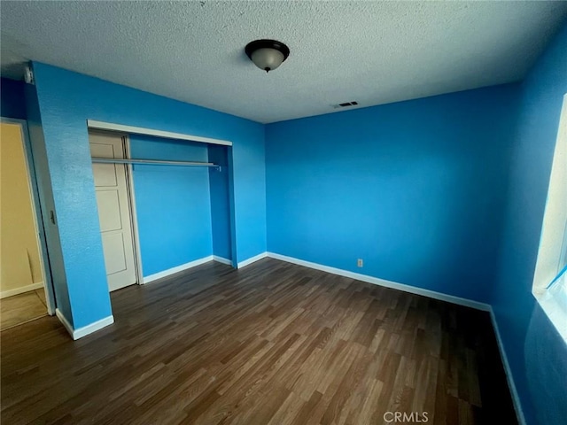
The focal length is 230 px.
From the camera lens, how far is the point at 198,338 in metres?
2.20

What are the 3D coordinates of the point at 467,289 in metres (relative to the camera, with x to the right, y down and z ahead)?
(2.13, 0.90, 2.63)

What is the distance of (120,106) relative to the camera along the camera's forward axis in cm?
229

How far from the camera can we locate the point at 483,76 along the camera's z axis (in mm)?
2078

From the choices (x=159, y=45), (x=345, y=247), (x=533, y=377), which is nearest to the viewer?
(x=533, y=377)

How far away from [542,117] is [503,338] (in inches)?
69.4

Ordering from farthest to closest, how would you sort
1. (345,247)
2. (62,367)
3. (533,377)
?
(345,247), (62,367), (533,377)

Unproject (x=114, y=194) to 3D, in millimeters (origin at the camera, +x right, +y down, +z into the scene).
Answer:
(-2233, -240, 3010)

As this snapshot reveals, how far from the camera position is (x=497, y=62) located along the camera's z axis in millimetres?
1808

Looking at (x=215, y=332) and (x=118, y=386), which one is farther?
(x=215, y=332)

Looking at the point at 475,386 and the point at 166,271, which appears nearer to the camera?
the point at 475,386

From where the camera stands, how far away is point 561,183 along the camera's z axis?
1.36m

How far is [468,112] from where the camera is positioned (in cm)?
245

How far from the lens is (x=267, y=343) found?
2139mm

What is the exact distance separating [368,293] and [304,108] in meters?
2.64

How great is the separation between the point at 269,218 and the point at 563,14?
3743mm

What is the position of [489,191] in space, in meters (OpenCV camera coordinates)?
(2.18, -0.22, 2.41)

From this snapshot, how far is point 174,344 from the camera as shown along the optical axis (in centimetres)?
211

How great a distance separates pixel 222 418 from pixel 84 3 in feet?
8.21

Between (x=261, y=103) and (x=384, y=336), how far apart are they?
294 cm

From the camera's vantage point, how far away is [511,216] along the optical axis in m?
2.05

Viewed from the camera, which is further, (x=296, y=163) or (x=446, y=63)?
(x=296, y=163)

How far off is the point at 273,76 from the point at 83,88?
170 cm
